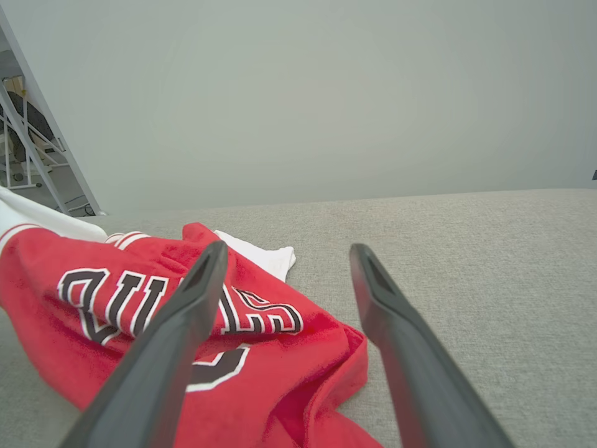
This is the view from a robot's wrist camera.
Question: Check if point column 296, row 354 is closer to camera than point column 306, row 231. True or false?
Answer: true

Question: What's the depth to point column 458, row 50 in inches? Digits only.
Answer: 20.0

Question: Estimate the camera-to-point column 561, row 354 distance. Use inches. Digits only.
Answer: 8.1

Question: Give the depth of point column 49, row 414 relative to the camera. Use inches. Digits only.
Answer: 7.9

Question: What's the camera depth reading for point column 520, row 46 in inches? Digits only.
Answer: 19.4

